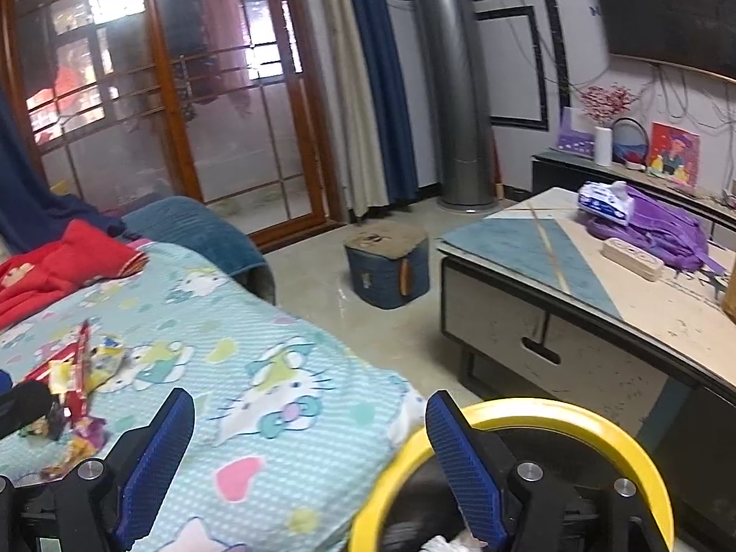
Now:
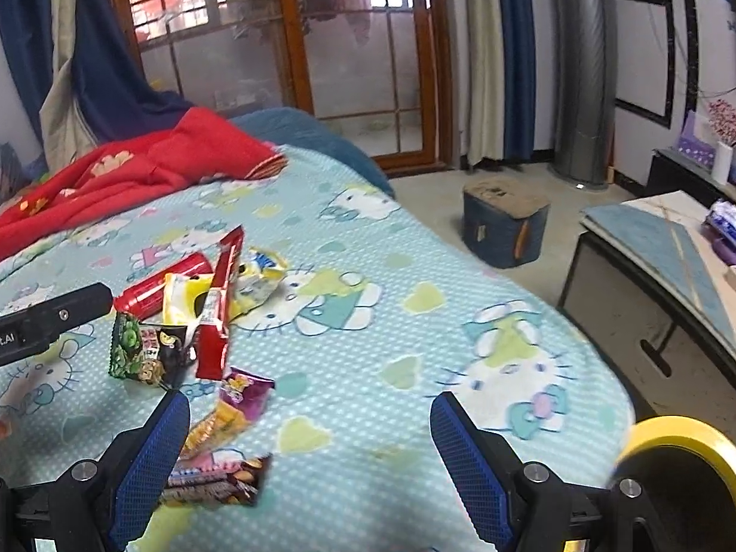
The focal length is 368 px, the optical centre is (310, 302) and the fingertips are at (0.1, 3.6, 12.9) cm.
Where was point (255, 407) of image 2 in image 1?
[96, 438]
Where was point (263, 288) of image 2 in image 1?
[110, 362]
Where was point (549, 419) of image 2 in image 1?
[295, 421]
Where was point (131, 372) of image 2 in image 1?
[31, 430]
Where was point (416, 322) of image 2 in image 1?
[213, 369]
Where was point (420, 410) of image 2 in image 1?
[203, 429]
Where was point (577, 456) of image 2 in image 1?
[321, 446]
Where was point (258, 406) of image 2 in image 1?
[98, 437]
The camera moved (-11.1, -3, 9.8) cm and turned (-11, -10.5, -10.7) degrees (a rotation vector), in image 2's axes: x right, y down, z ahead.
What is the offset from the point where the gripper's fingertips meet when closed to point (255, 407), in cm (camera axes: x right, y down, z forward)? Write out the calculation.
Match in image 1: (96, 438)
Lens distortion: too large to triangulate
Depth by eye ~ 20.6 cm
Right of the camera ~ -3.2 cm
Down from the camera ~ 6.1 cm
Offset = (right, down, depth) - fingertips = (-3.2, 6.1, 20.6) - (0.1, 3.6, 12.9) = (-3.3, 2.5, 7.7) cm
Between the fingers? no
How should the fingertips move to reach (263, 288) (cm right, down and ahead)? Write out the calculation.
Match in image 1: (110, 362)
Lens distortion: too large to triangulate
Depth by eye ~ 28.5 cm
Right of the camera = (x - centre x) * depth / focal length = (263 - 310) * 28.5 / 368 = -3.6 cm
Down from the camera = (y - centre y) * depth / focal length = (288 - 302) * 28.5 / 368 = -1.1 cm
Offset = (right, down, depth) - fingertips = (-3.6, -1.1, 28.5) - (0.1, 3.6, 12.9) = (-3.7, -4.7, 15.6) cm
Between the fingers? no
